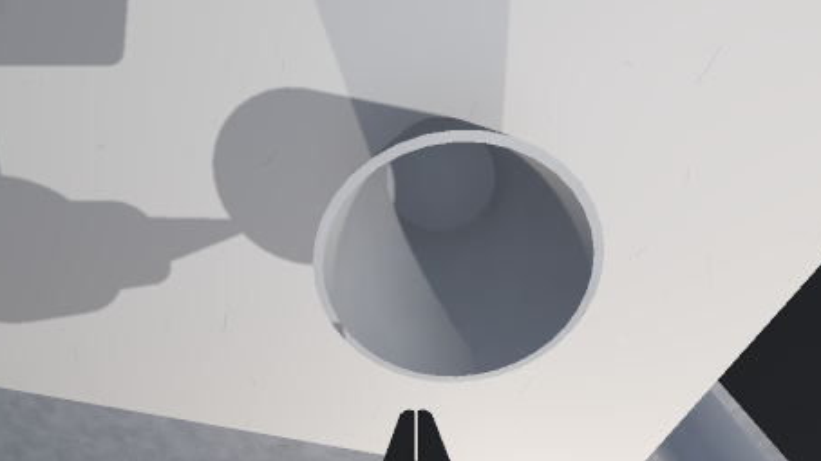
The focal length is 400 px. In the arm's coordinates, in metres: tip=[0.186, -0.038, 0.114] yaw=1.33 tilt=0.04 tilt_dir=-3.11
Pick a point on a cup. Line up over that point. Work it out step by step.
Cup: pixel (458, 254)
Spot straight below the gripper: (416, 215)
Error right in the image ≈ 0.021 m
Error up in the image ≈ -0.011 m
Image right, in the arm's axes = (cos(yaw), sin(yaw)) = (cos(1.33), sin(1.33)) = (0.238, 0.971)
Image up, in the arm's axes = (-sin(yaw), cos(yaw)) = (-0.971, 0.238)
Move = error right × image right + error up × image up = 0.021 × (0.238, 0.971) + (-0.011) × (-0.971, 0.238) = (0.016, 0.018) m
Target = tip + move = (0.186, -0.038) + (0.016, 0.018) = (0.202, -0.020) m
Length of the move = √(0.016² + 0.018²) = 0.024 m
Lined up before the move (within 0.02 m)? 0.024 ≥ 0.02, so no
